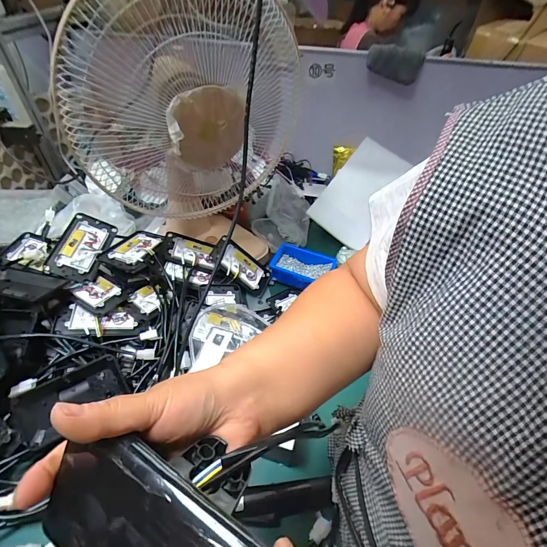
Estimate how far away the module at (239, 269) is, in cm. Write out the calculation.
Opposite edges: (212, 248), (260, 288)
True span ≈ 15.2 cm
Span in the image = √((260 - 212)² + (288 - 248)²) = 62 px
Focal length ≈ 320 px
Distance from the camera = focal length × true span / span in the image = 320 × 15.2 / 62 = 78.5 cm
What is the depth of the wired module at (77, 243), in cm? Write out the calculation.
Opposite edges: (95, 218), (64, 279)
True span ≈ 14.3 cm
Span in the image = √((95 - 64)² + (279 - 218)²) = 68 px
Distance from the camera = focal length × true span / span in the image = 320 × 14.3 / 68 = 67.3 cm
